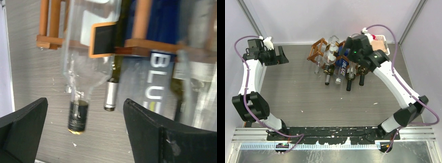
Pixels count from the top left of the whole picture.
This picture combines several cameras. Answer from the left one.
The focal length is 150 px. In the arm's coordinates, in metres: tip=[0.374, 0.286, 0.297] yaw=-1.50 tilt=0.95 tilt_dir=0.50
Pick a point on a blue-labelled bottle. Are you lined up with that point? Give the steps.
Blue-labelled bottle: pixel (159, 85)
Spot straight below the gripper: (121, 91)
Error right in the image ≈ 0.062 m
Error up in the image ≈ 0.012 m
Image right, in the arm's axes = (cos(yaw), sin(yaw)) = (cos(-1.50), sin(-1.50)) = (0.071, -0.997)
Image up, in the arm's axes = (-sin(yaw), cos(yaw)) = (0.997, 0.071)
Move = error right * image right + error up * image up = 0.062 * (0.071, -0.997) + 0.012 * (0.997, 0.071) = (0.016, -0.061) m
Goal = tip + move = (0.374, 0.286) + (0.016, -0.061) = (0.390, 0.225) m
Distance to move = sqrt(0.016^2 + (-0.061)^2) = 0.063 m
Lined up (within 0.02 m)? 0.063 >= 0.02, so no
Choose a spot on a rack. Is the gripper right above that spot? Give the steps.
Rack: pixel (47, 37)
Spot straight below the gripper: (121, 91)
Error right in the image ≈ -0.091 m
Error up in the image ≈ 0.086 m
Image right, in the arm's axes = (cos(yaw), sin(yaw)) = (cos(-1.50), sin(-1.50)) = (0.071, -0.997)
Image up, in the arm's axes = (-sin(yaw), cos(yaw)) = (0.997, 0.071)
Move = error right * image right + error up * image up = -0.091 * (0.071, -0.997) + 0.086 * (0.997, 0.071) = (0.079, 0.097) m
Goal = tip + move = (0.374, 0.286) + (0.079, 0.097) = (0.453, 0.383) m
Distance to move = sqrt(0.079^2 + 0.097^2) = 0.125 m
Lined up (within 0.02 m)? 0.125 >= 0.02, so no
